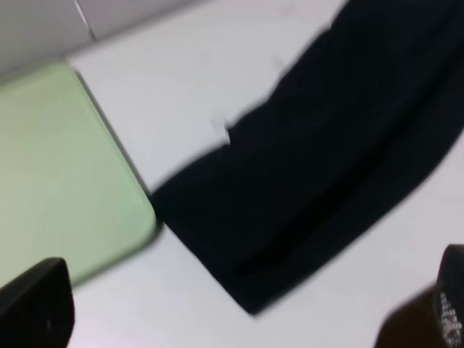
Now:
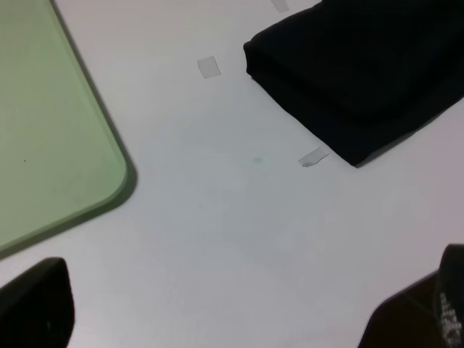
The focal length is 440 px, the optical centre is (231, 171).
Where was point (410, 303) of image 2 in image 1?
[415, 317]
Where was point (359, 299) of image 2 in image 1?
[368, 317]
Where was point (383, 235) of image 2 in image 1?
[385, 258]
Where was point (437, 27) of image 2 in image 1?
[415, 70]
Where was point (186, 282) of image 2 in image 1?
[214, 314]
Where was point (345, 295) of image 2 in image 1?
[356, 314]
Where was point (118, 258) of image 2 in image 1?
[154, 298]
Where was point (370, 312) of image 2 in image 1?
[379, 328]
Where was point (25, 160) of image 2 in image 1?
[69, 220]
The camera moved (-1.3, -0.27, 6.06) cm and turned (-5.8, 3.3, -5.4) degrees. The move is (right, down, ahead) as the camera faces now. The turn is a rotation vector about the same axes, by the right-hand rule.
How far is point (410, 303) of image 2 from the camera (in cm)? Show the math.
In image 1: (415, 317)
Lens distortion: small
With the camera's turn undone = (415, 317) rotated by (5.8, -3.3, 5.4) degrees = (369, 281)
Shift in x = 369 − 410 = -41 px
Pixels from centre = 369 − 231 = 138 px
Depth = (focal length × move right − pixels from centre × move ahead) ÷ shift = (440 × (-1.3) − 138 × 6.06) ÷ (-41) = (-572 − 836.28) ÷ (-41) = -1408.28 ÷ (-41) = 34.3 cm
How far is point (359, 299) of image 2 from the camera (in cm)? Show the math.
In image 1: (368, 317)
Lens distortion: small
With the camera's turn undone = (368, 317) rotated by (5.8, -3.3, 5.4) degrees = (326, 278)
Shift in x = 326 − 359 = -33 px
Pixels from centre = 326 − 231 = 95 px
Depth = (focal length × move right − pixels from centre × move ahead) ÷ shift = (440 × (-1.3) − 95 × 6.06) ÷ (-33) = (-572 − 575.7) ÷ (-33) = -1147.7 ÷ (-33) = 34.8 cm
